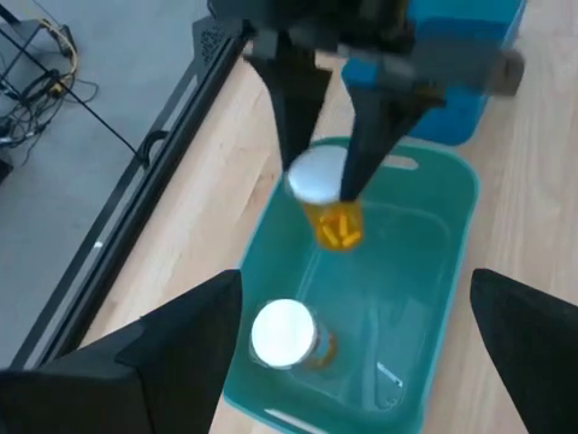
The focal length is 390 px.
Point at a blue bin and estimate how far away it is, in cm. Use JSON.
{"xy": [477, 18], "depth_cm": 42.2}
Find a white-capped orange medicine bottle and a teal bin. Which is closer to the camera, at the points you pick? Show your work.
White-capped orange medicine bottle: pixel (335, 216), depth: about 24.7 cm
Teal bin: pixel (375, 289), depth: about 32.3 cm
Depths: 24.7 < 32.3
Answer: white-capped orange medicine bottle
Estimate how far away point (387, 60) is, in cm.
18.3
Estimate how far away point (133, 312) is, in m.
0.383
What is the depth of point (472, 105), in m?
0.308
